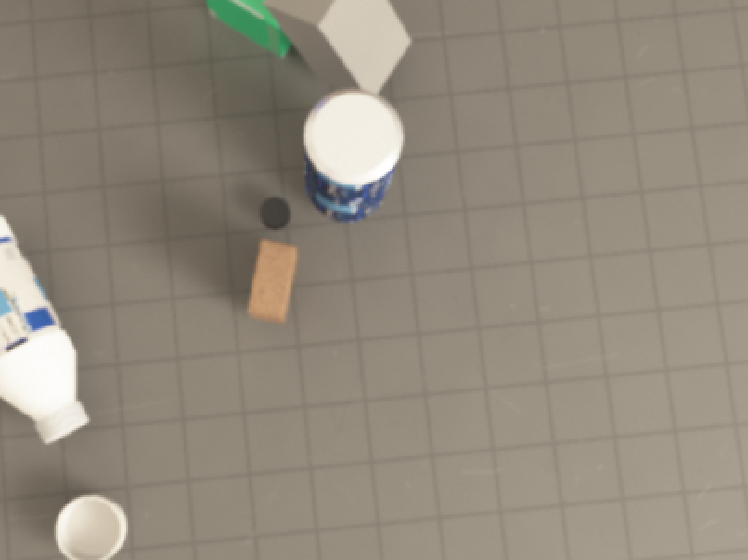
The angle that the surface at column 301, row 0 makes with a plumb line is 63 deg.
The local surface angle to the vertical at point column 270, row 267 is 90 deg.
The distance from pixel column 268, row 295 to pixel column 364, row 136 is 12.3 cm.
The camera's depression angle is 83 deg.
